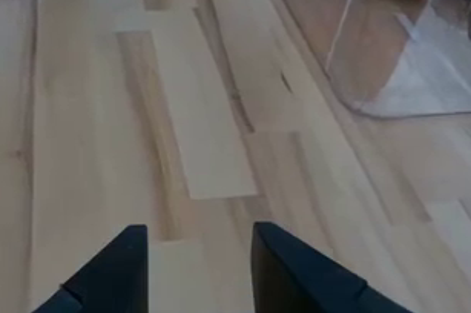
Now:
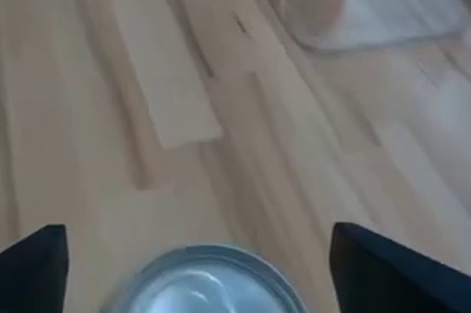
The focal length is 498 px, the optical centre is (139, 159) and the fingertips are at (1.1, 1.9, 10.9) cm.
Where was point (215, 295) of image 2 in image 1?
out of view
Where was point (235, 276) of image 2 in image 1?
out of view
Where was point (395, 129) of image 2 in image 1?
[445, 204]
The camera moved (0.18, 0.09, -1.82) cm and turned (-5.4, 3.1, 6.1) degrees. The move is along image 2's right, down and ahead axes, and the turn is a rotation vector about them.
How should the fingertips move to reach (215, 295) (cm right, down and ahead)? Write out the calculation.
Match in image 1: out of view, so can't triangulate
Depth by eye ~ 13.5 cm
Right of the camera = (x - centre x) * depth / focal length = (215 - 139) * 13.5 / 498 = 2.1 cm
Down from the camera = (y - centre y) * depth / focal length = (295 - 159) * 13.5 / 498 = 3.7 cm
Offset = (right, down, depth) - fingertips = (2.1, 3.7, 13.5) - (1.1, 1.9, 10.9) = (1.0, 1.8, 2.6) cm
Between the fingers? no
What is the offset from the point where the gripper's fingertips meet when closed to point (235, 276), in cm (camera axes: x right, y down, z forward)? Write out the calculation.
Match in image 1: out of view, so can't triangulate
Depth by eye ~ 13.9 cm
Right of the camera = (x - centre x) * depth / focal length = (235 - 139) * 13.9 / 498 = 2.7 cm
Down from the camera = (y - centre y) * depth / focal length = (276 - 159) * 13.9 / 498 = 3.3 cm
Offset = (right, down, depth) - fingertips = (2.7, 3.3, 13.9) - (1.1, 1.9, 10.9) = (1.6, 1.4, 3.0) cm
Between the fingers? no
